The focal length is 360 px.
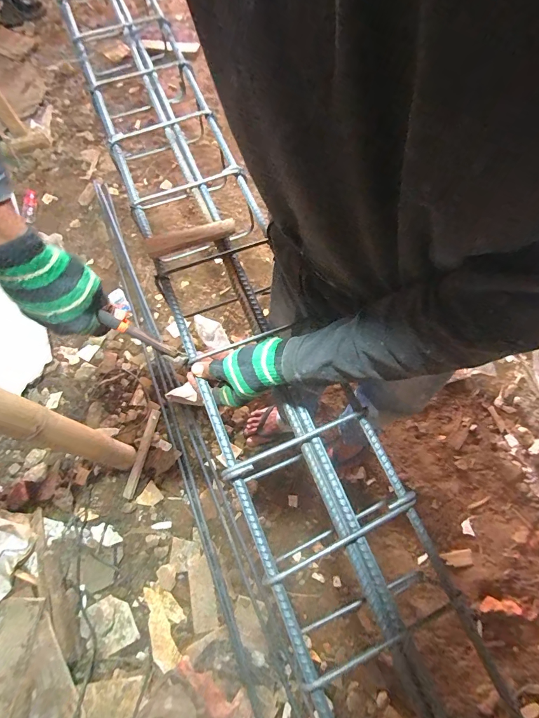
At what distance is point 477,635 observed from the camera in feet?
3.447

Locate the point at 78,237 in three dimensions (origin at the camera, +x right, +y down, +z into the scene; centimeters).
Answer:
(-80.5, -51.0, 152.3)

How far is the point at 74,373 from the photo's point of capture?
52.07 inches

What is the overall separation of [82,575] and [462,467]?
4.063 feet

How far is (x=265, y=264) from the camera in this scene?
1425 mm

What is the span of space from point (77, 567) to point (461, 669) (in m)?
1.147

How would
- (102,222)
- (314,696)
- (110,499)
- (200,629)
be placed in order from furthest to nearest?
(102,222)
(110,499)
(200,629)
(314,696)

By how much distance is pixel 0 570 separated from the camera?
1112 millimetres

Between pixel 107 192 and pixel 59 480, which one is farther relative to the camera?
pixel 107 192

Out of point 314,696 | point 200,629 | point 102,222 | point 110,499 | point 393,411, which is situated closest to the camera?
point 314,696

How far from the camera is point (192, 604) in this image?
1.082 meters

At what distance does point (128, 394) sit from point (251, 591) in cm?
76.1

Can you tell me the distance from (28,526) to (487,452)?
151.2 cm

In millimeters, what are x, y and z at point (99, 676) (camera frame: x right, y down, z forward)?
(-483, 902, 1027)

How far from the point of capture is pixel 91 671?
1.028 m

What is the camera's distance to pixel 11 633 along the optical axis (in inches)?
39.50

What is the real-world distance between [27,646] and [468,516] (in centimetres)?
134.7

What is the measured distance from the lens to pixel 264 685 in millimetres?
1012

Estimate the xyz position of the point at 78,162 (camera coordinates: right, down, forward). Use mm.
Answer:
(-866, -892, 1640)

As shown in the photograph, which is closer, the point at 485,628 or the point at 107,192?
the point at 485,628

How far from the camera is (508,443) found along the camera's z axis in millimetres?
1240

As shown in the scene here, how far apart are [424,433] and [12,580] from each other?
4.511ft

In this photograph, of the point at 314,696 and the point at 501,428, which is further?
the point at 501,428
